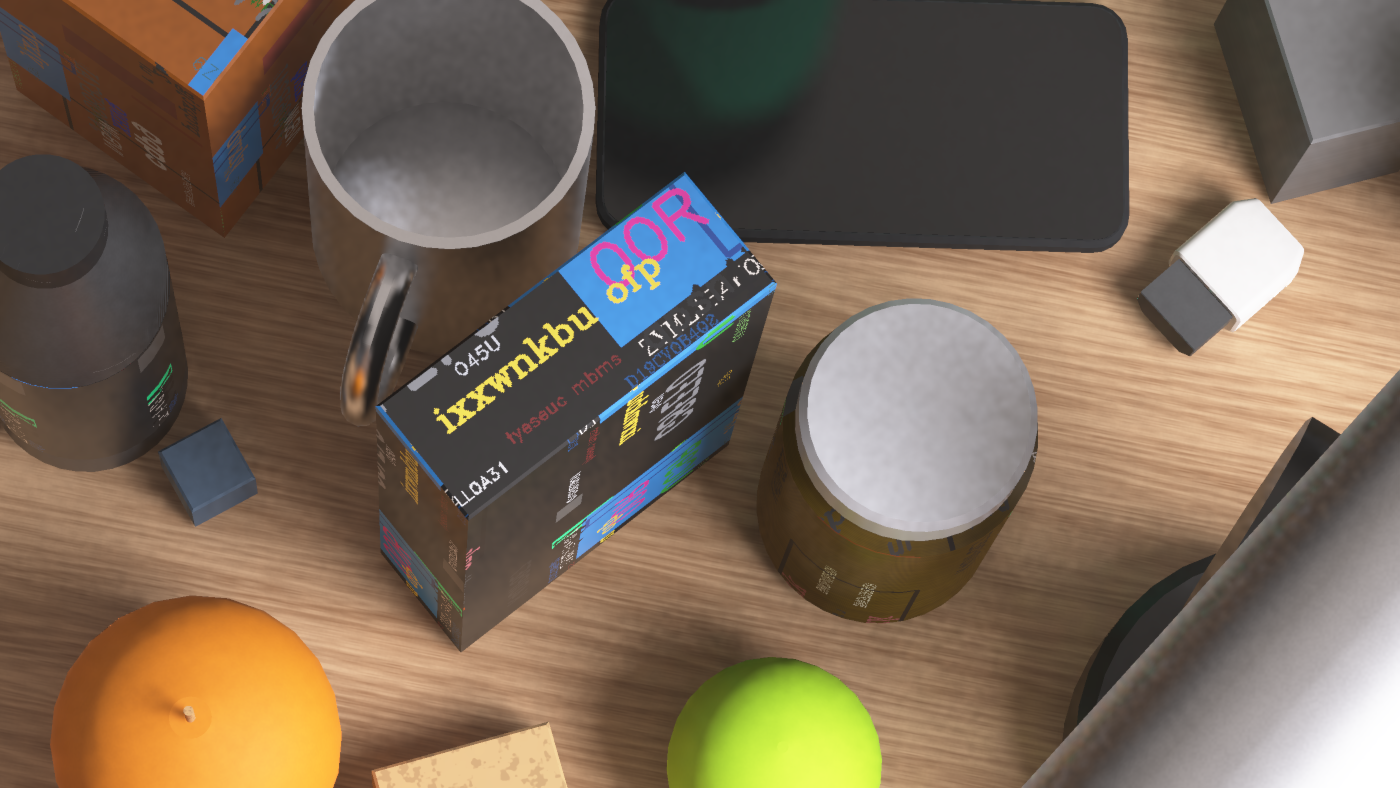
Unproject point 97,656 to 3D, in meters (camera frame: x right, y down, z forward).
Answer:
(-0.155, 0.067, 1.138)

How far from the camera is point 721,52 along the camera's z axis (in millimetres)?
1238

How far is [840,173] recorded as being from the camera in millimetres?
1232

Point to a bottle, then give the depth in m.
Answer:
[84,318], 1.086 m

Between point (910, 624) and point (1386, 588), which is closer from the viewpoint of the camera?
point (1386, 588)

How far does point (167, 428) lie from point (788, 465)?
0.616 feet

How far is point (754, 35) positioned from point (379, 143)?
0.358 ft

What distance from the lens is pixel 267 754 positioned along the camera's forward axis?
44.34 inches

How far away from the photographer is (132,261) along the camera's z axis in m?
1.092

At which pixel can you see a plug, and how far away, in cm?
[1222, 275], 122.3 cm

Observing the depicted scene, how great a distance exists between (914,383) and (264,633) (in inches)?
7.12

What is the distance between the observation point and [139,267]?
3.593 ft

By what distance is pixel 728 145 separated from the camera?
48.50 inches

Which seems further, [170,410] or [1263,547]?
[170,410]

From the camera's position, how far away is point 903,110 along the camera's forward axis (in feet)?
4.060

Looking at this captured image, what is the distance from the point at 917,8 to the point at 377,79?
0.158 meters

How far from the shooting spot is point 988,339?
1113mm

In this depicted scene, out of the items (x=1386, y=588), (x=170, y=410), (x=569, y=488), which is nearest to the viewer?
(x=1386, y=588)

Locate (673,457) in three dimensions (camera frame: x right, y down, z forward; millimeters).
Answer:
(-7, 17, 1170)
